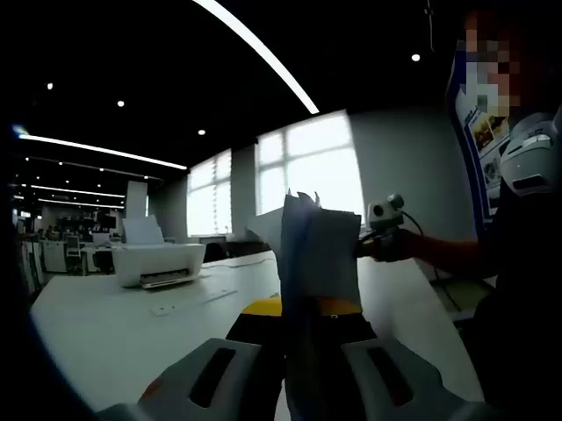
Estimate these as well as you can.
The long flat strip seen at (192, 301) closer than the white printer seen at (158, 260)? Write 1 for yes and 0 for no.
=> 1
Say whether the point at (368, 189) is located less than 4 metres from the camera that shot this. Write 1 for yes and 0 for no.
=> 1
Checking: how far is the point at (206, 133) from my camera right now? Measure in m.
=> 3.24 metres
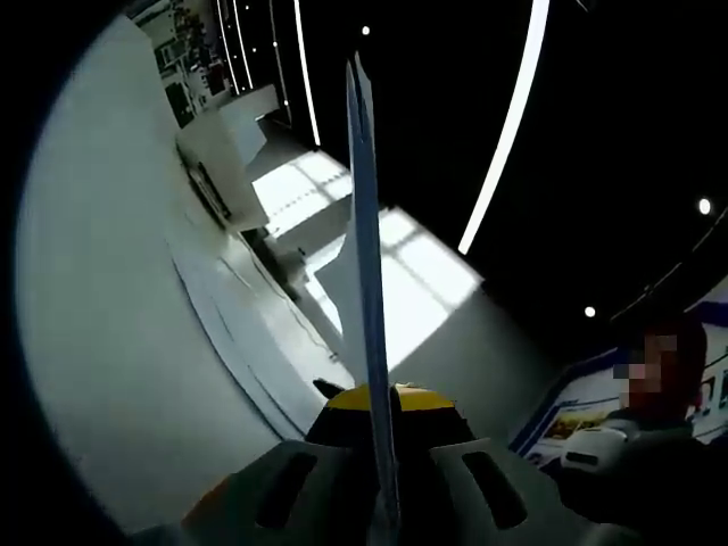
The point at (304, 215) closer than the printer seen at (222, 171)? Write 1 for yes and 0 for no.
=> 0
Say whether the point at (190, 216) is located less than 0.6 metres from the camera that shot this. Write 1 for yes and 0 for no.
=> 1
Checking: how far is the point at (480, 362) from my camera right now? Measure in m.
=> 2.25 metres
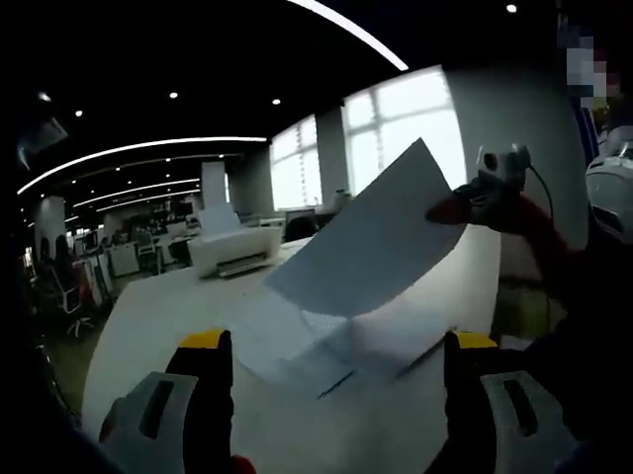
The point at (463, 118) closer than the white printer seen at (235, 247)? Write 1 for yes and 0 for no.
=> 0
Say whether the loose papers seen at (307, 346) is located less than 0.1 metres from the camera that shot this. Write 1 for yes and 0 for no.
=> 0
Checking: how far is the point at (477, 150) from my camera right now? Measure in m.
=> 1.73 metres
